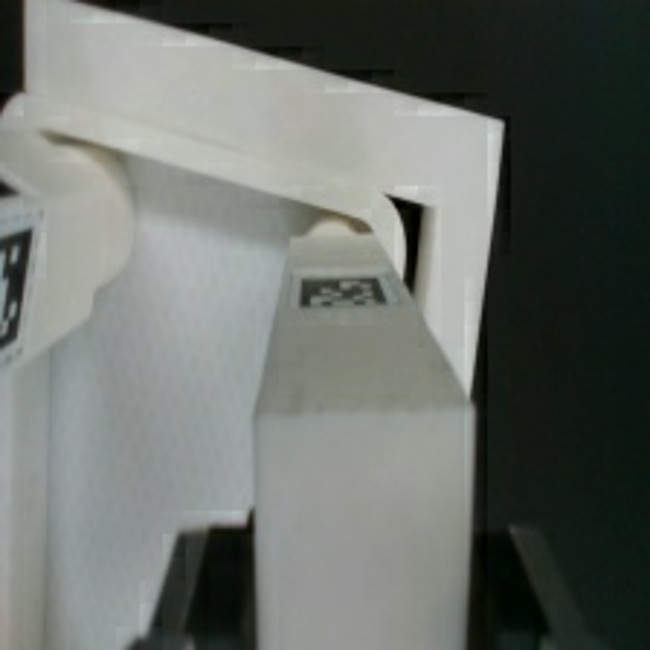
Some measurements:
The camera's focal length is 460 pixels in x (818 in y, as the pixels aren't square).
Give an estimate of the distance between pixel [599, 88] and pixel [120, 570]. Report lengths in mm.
240

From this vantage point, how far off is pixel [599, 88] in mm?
186

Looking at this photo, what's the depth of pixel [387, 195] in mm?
166

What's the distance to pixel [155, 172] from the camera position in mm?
190

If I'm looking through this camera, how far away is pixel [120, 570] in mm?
214

